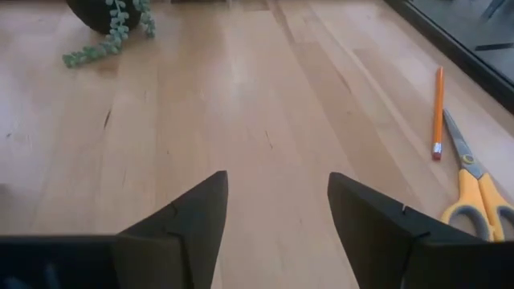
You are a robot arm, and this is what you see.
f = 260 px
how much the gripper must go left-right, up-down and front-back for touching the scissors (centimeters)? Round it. 19 to the right, 8 down, 10 forward
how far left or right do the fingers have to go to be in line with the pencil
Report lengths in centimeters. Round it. 24 to the right
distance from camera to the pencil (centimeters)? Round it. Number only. 35
